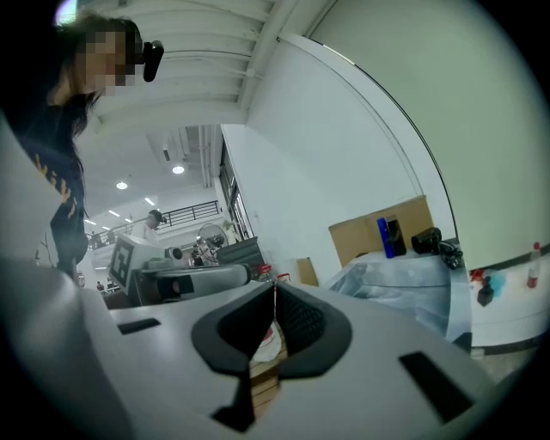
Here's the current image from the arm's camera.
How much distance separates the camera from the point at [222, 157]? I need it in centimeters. I'd estimate 455.5 cm.
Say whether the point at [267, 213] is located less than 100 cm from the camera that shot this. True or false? False.
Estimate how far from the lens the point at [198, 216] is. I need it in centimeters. Roughly 563.7 cm from the viewpoint.
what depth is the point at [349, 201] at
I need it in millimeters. It's about 694 mm away.
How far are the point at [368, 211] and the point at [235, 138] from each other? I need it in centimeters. About 233.3 cm.
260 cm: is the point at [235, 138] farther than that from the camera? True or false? False.
